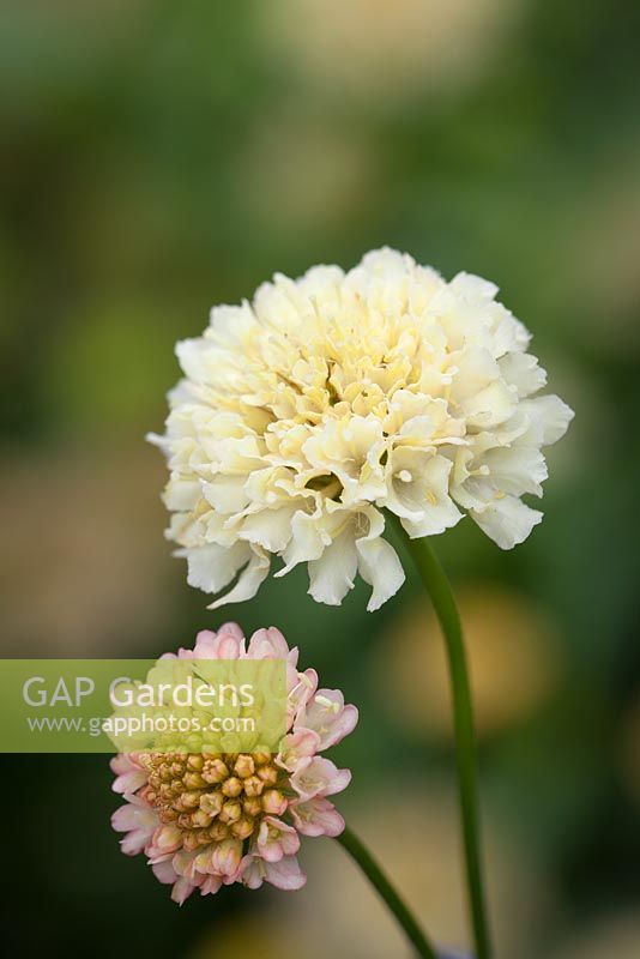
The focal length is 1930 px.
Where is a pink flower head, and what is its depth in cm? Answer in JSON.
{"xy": [236, 789], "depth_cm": 23.4}
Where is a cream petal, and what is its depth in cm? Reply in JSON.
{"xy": [334, 571], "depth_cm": 25.0}
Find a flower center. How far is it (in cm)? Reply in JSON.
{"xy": [213, 794], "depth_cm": 23.5}
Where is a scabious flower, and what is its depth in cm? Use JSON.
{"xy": [352, 426], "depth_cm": 24.9}
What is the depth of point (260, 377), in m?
0.26
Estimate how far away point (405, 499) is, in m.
0.25
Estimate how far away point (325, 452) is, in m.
0.25
